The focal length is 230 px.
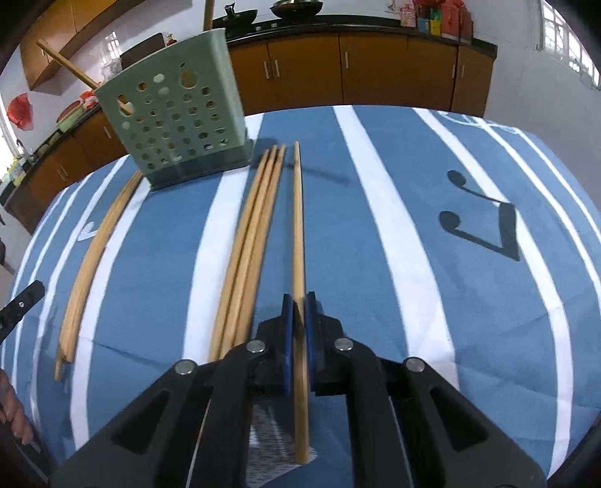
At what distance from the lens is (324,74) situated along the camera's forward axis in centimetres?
101.3

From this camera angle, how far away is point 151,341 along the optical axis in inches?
4.83

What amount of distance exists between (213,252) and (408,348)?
143 mm

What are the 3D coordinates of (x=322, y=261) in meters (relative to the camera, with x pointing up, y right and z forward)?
(-0.011, 0.015, 0.146)

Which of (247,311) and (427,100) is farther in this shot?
(427,100)

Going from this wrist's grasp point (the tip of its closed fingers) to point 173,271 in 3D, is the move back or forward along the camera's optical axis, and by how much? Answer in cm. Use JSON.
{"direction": "forward", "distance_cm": 2.6}

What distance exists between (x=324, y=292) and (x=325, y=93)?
132.7 centimetres

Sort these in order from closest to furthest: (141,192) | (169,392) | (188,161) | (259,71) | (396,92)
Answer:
1. (169,392)
2. (188,161)
3. (141,192)
4. (259,71)
5. (396,92)

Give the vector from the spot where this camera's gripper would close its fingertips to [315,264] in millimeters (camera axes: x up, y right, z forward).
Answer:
(24, 9, 16)

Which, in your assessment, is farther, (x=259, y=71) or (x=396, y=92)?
(x=396, y=92)

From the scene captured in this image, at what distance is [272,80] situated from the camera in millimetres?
1017

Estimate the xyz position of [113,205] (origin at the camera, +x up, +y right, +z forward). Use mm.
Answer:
(50, -237, 220)

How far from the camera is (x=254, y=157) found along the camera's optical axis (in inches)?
9.06

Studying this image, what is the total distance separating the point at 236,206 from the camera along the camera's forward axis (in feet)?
0.614

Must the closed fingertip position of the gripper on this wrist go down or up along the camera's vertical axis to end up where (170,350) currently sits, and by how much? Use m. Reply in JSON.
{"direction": "down", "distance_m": 0.031}

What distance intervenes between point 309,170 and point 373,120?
14.2 centimetres

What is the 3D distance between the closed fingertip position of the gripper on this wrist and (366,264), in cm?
4.9

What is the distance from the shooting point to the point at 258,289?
0.139 meters

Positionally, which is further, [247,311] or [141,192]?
[141,192]

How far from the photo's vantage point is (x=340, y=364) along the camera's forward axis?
0.223 ft

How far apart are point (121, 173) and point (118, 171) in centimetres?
2.0

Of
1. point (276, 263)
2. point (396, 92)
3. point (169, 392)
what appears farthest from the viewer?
point (396, 92)

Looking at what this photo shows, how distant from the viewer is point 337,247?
0.496 ft

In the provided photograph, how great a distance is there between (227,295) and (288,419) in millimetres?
80

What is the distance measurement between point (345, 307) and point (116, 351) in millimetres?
168

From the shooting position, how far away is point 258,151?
9.31 inches

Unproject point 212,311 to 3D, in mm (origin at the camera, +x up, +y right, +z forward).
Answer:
(-42, -54, 133)
